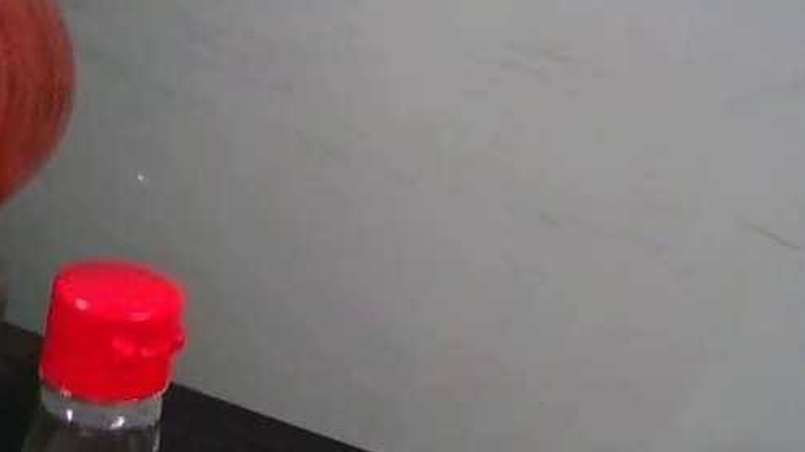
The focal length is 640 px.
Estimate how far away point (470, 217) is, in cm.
64.8
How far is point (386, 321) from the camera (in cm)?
69.6
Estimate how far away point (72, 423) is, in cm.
14.5
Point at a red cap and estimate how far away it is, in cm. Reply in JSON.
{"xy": [115, 334], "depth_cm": 13.4}
